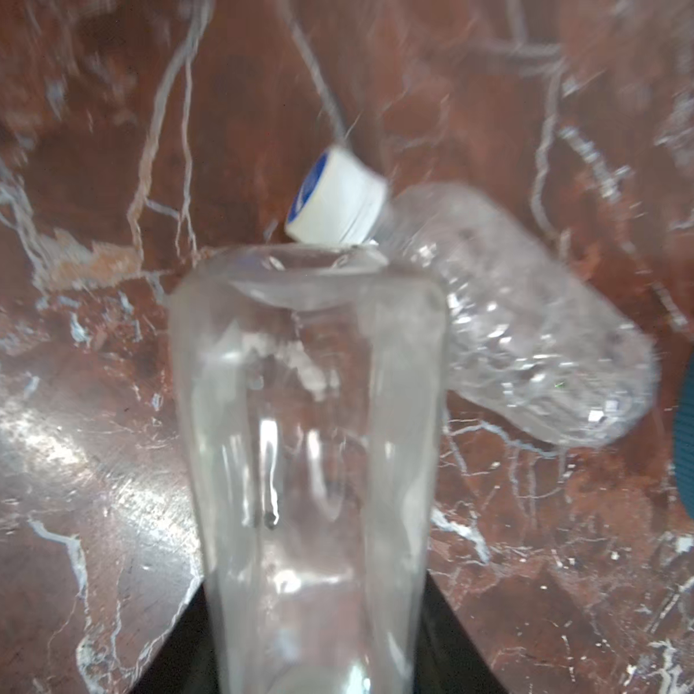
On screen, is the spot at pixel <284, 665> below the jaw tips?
Yes

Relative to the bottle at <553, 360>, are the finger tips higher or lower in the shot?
Lower

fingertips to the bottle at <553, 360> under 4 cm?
No

